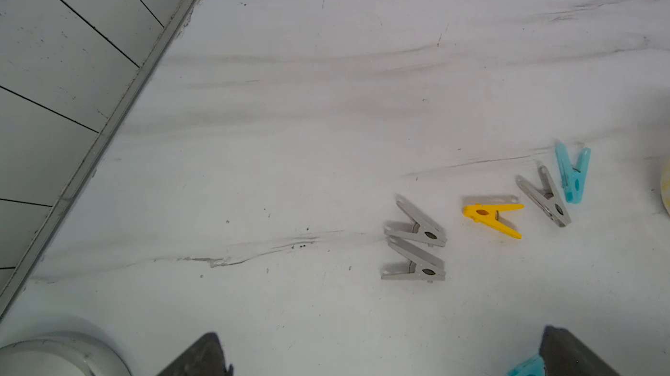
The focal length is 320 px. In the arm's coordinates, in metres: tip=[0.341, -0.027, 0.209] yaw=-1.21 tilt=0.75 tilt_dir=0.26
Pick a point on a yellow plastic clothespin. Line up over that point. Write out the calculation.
Yellow plastic clothespin: pixel (483, 214)
Where the gripper would land: (354, 287)
Offset right in the picture: about 0.119 m
Offset up in the picture: about 0.060 m
Picture right, in the arm's axes = (cos(yaw), sin(yaw)) = (cos(-1.21), sin(-1.21)) = (0.353, -0.936)
Picture up, in the arm's axes = (-sin(yaw), cos(yaw)) = (0.936, 0.353)
Move = offset right * picture right + offset up * picture up = 0.119 * (0.353, -0.936) + 0.060 * (0.936, 0.353) = (0.098, -0.090) m
New position = tip + move = (0.341, -0.027) + (0.098, -0.090) = (0.439, -0.117) m
Distance to move = sqrt(0.098^2 + (-0.090)^2) = 0.133 m
Lined up before moving (within 0.02 m)? 0.133 >= 0.02, so no
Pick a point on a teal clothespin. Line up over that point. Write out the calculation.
Teal clothespin: pixel (573, 174)
Where the gripper would land: (354, 287)
Offset right in the picture: about 0.209 m
Offset up in the picture: about 0.095 m
Picture right, in the arm's axes = (cos(yaw), sin(yaw)) = (cos(-1.21), sin(-1.21)) = (0.353, -0.936)
Picture up, in the arm's axes = (-sin(yaw), cos(yaw)) = (0.936, 0.353)
Move = offset right * picture right + offset up * picture up = 0.209 * (0.353, -0.936) + 0.095 * (0.936, 0.353) = (0.163, -0.162) m
New position = tip + move = (0.341, -0.027) + (0.163, -0.162) = (0.504, -0.189) m
Distance to move = sqrt(0.163^2 + (-0.162)^2) = 0.230 m
Lined up before moving (within 0.02 m)? 0.230 >= 0.02, so no
